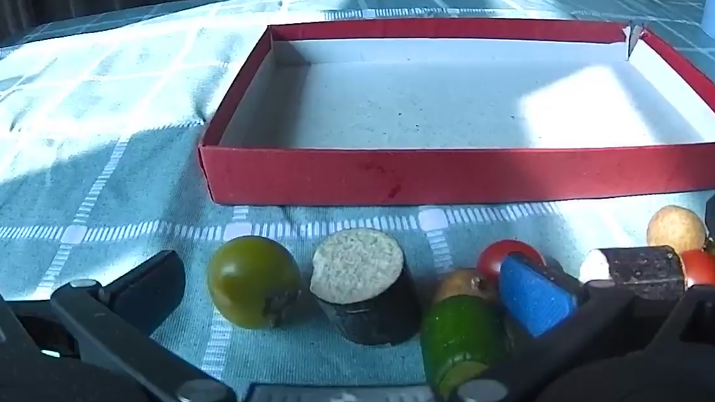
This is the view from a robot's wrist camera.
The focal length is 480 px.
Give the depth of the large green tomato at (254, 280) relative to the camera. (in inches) The camera is separated from the large green tomato at (254, 280) by 6.2 inches.
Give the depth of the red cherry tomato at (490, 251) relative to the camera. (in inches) The camera is separated from the red cherry tomato at (490, 251) by 6.8 inches.
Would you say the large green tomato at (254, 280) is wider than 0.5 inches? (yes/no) Yes.
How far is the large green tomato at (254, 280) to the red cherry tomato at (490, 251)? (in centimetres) The direct distance between the large green tomato at (254, 280) and the red cherry tomato at (490, 251) works out to 8.7 centimetres.
